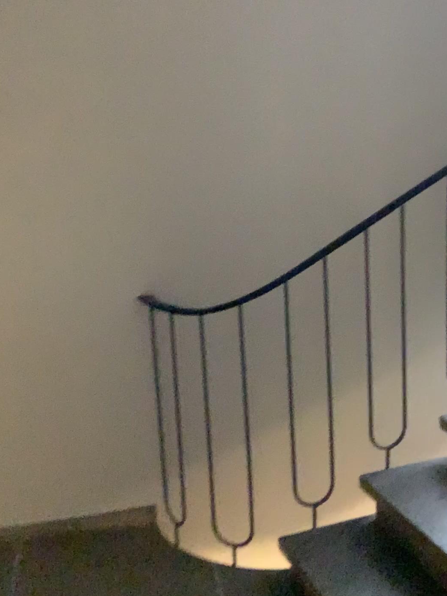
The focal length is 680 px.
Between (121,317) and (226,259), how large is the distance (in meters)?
0.45

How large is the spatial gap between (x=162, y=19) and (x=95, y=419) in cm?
147

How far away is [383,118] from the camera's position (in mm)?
2522

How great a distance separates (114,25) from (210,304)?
105cm

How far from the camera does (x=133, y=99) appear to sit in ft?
7.67

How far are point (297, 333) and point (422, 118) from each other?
957mm

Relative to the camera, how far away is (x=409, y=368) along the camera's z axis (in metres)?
2.77

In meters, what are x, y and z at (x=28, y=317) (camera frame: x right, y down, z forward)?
(-0.70, 0.07, 2.44)

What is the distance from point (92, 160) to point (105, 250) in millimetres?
323

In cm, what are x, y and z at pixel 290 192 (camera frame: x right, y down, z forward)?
(25, -40, 252)

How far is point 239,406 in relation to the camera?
2.67 metres

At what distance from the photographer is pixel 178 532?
8.87ft

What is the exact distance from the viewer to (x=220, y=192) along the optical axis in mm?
2469

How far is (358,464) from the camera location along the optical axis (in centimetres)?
284

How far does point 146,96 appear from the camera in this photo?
2343mm

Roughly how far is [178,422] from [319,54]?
1.48 meters

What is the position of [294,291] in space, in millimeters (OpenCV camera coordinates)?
(272, -25, 2605)

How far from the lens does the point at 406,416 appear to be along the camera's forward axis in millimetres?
2814
